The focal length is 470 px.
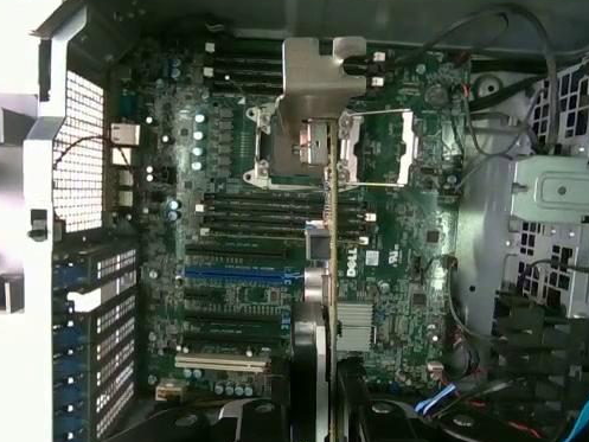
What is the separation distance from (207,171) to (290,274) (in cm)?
11.7

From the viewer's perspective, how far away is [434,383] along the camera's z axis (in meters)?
0.431

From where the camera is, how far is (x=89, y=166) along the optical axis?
1.151 ft

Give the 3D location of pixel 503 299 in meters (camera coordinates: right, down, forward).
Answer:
(0.169, 0.063, 0.375)

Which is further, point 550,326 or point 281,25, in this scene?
point 281,25

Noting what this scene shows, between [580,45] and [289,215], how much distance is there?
0.275m

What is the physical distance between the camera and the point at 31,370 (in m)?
0.275

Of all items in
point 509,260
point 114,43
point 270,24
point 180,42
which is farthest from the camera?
point 509,260

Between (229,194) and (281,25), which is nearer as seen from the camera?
(281,25)

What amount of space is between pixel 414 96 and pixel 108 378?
344mm

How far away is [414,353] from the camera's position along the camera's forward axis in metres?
0.429

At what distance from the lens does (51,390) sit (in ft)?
0.908

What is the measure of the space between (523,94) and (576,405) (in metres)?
0.269

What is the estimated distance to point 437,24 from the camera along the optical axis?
1.150 ft

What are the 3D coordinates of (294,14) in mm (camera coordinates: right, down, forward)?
(0, -155, 355)

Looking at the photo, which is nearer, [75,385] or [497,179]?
[75,385]

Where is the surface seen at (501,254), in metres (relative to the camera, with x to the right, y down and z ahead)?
(0.195, 0.031, 0.437)

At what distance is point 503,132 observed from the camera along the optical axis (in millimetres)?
430

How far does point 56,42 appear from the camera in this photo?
27.9 centimetres

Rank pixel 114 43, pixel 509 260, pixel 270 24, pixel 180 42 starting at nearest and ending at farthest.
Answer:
pixel 114 43 < pixel 270 24 < pixel 180 42 < pixel 509 260

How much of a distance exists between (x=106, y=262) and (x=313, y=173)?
0.187 metres

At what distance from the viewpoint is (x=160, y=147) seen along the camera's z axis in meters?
0.415

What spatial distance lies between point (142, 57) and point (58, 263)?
0.682ft
